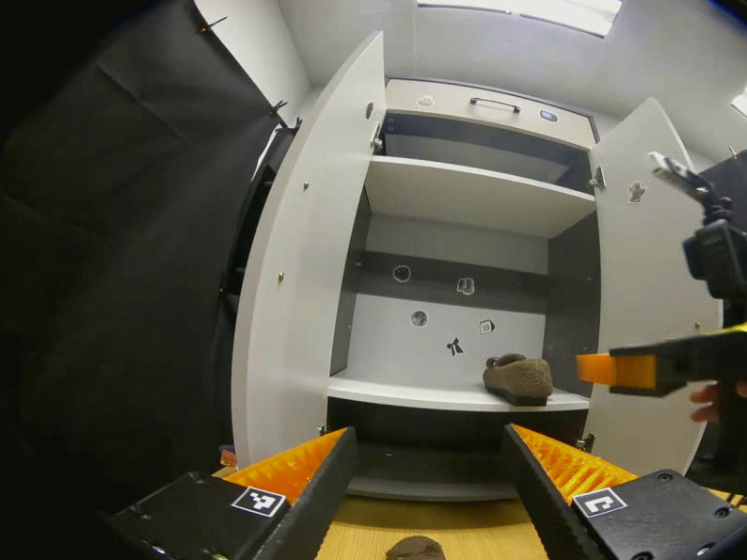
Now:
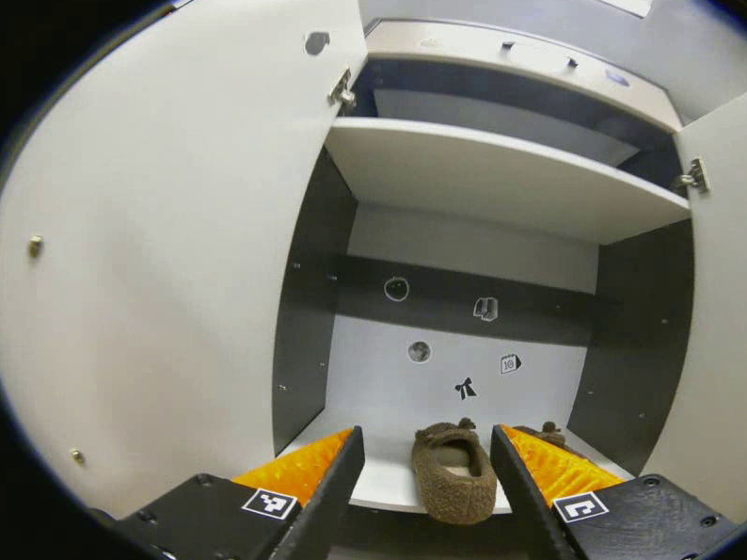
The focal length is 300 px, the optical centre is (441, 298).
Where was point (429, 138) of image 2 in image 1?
[428, 170]
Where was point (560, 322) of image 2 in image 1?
[521, 295]
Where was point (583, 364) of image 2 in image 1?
[544, 328]
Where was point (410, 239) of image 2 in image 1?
[411, 239]
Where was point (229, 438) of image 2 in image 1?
[317, 325]
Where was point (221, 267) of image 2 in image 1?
[333, 226]
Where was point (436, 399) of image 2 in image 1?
[432, 355]
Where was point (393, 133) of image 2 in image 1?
[407, 167]
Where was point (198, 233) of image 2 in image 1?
[331, 206]
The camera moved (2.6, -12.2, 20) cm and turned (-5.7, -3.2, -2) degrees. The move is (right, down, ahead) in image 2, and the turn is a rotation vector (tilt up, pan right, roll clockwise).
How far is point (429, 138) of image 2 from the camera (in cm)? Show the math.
Match in image 1: (428, 170)
Lens distortion: too large to triangulate
Estimated depth: about 27.2 cm
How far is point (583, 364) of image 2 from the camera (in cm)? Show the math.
Match in image 1: (544, 328)
Lens distortion: too large to triangulate
Estimated depth: about 52.3 cm
